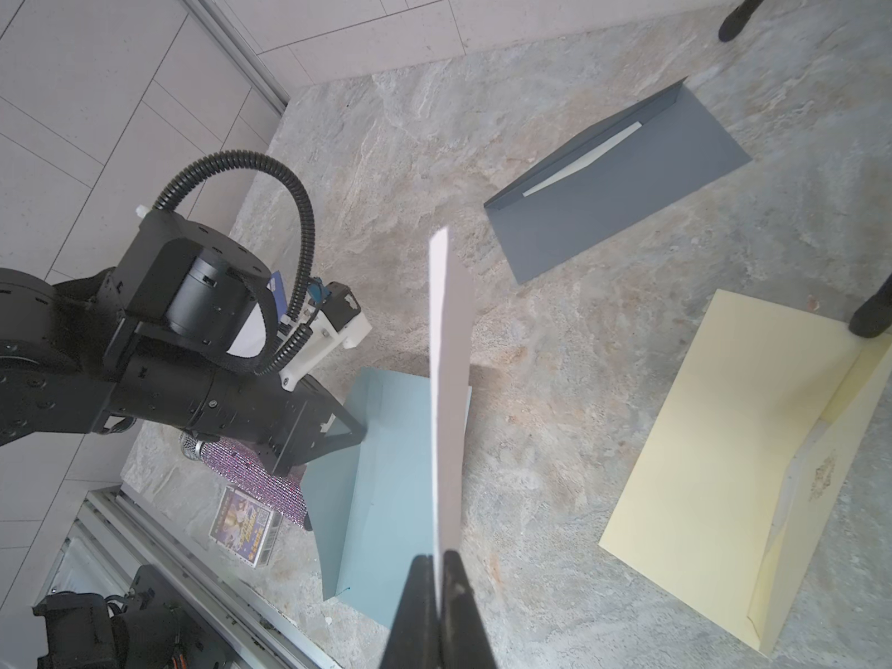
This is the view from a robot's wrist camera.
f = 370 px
the cream envelope @ (x=726, y=503) size along longest axis: 8.7 inches.
3D dist the cream envelope @ (x=726, y=503) to the dark grey envelope @ (x=682, y=149): 11.9 inches.
the cream envelope @ (x=726, y=503) range from camera: 10.8 inches.
